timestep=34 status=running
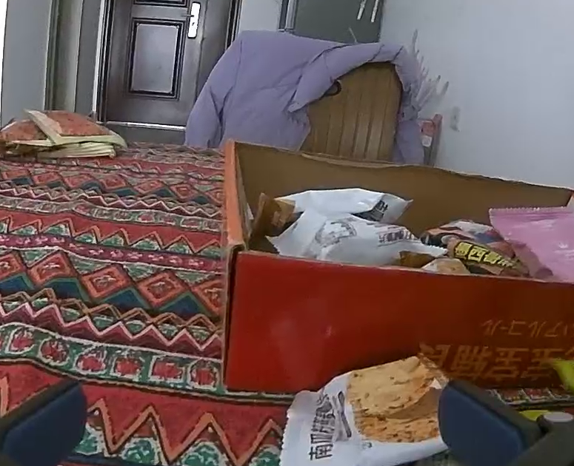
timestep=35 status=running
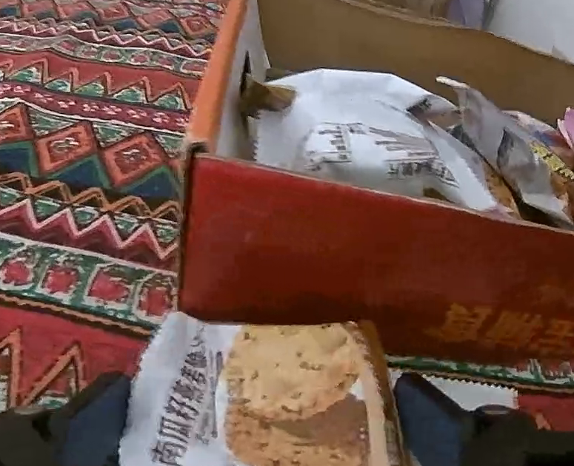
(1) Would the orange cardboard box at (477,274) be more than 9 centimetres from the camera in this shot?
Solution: Yes
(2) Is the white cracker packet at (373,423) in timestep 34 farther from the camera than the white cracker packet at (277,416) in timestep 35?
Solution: Yes
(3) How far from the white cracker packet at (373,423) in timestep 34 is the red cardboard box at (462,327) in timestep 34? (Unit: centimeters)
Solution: 7.0 centimetres
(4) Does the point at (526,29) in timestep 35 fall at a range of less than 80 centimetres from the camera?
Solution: No
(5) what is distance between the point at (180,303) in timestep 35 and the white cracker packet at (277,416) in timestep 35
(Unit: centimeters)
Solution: 6.3 centimetres
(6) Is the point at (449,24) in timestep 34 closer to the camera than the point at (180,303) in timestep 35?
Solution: No
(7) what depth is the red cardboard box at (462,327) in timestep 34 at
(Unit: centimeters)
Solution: 24.5 centimetres
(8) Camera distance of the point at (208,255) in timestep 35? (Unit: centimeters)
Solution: 16.3 centimetres
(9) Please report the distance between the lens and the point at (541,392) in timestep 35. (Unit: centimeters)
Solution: 19.5 centimetres
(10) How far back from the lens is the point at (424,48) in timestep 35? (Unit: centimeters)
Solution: 34.8 centimetres
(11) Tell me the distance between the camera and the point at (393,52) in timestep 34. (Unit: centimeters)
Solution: 126.3 centimetres
